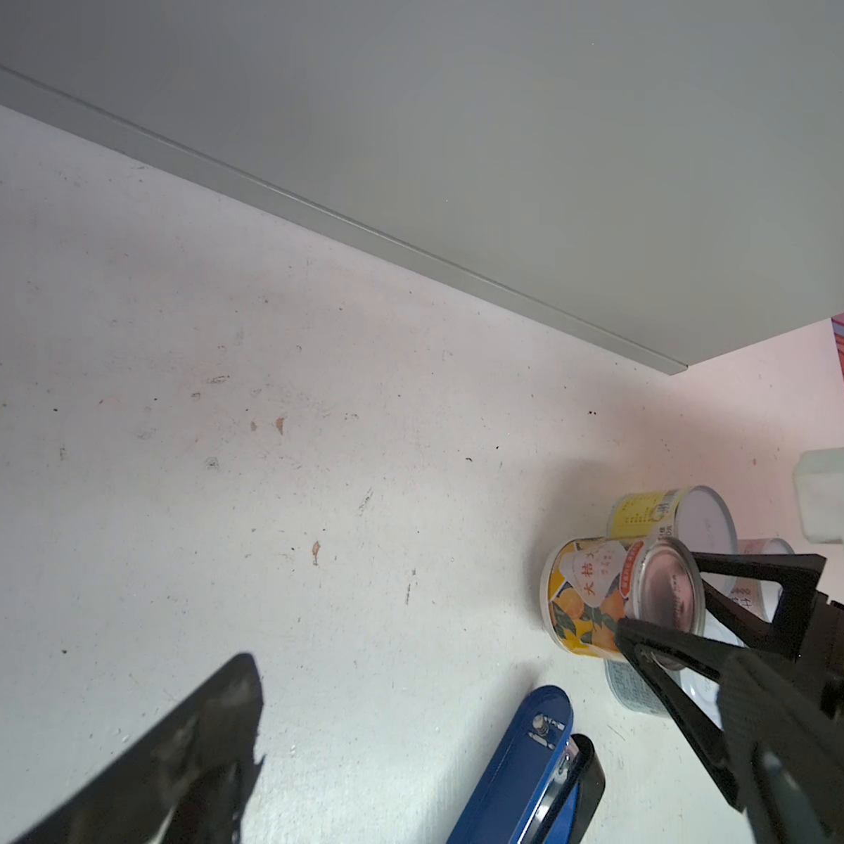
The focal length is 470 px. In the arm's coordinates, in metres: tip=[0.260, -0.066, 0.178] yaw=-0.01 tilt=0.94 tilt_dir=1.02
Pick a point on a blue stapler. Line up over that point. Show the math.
Blue stapler: pixel (521, 767)
Spot straight below the gripper: (283, 620)
Gap right in the image ~ 0.127 m
Gap up in the image ~ -0.077 m
Image right, in the arm's axes = (cos(yaw), sin(yaw)) = (cos(-0.01), sin(-0.01)) = (1.000, -0.010)
Image up, in the arm's axes = (-sin(yaw), cos(yaw)) = (0.010, 1.000)
Move = gap right * image right + gap up * image up = 0.127 * (1.000, -0.010) + (-0.077) * (0.010, 1.000) = (0.126, -0.078) m
New position = tip + move = (0.260, -0.066) + (0.126, -0.078) = (0.386, -0.144) m
Distance to move = sqrt(0.126**2 + (-0.078)**2) = 0.148 m
Lined up to begin with (within 0.02 m)? 0.148 >= 0.02, so no
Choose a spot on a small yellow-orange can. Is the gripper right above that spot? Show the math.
Small yellow-orange can: pixel (586, 595)
Spot straight below the gripper: (283, 620)
Gap right in the image ~ 0.151 m
Gap up in the image ~ 0.008 m
Image right, in the arm's axes = (cos(yaw), sin(yaw)) = (cos(-0.01), sin(-0.01)) = (1.000, -0.010)
Image up, in the arm's axes = (-sin(yaw), cos(yaw)) = (0.010, 1.000)
Move = gap right * image right + gap up * image up = 0.151 * (1.000, -0.010) + 0.008 * (0.010, 1.000) = (0.151, 0.006) m
New position = tip + move = (0.260, -0.066) + (0.151, 0.006) = (0.411, -0.060) m
Distance to move = sqrt(0.151**2 + 0.006**2) = 0.151 m
Lined up (within 0.02 m)? 0.151 >= 0.02, so no
